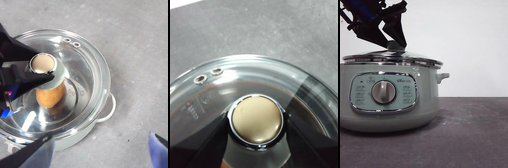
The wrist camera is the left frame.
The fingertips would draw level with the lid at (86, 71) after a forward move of 290 mm.
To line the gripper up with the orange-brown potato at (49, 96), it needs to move 109 mm left.
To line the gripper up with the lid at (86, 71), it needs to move 32 mm left.
